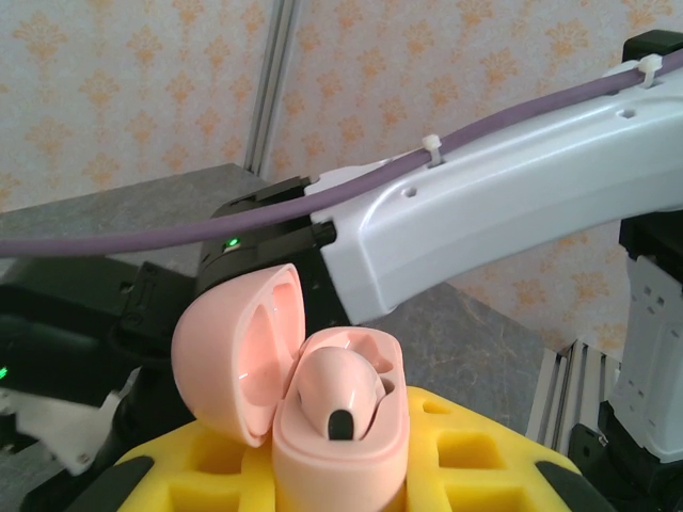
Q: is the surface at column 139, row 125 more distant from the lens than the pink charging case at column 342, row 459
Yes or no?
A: yes
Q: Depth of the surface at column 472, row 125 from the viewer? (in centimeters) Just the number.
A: 18.7
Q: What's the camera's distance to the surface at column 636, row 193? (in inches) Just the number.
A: 7.0
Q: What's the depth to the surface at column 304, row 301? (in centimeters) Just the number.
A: 17.2
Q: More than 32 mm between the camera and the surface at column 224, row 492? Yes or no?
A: yes
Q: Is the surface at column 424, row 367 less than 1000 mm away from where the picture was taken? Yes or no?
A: yes
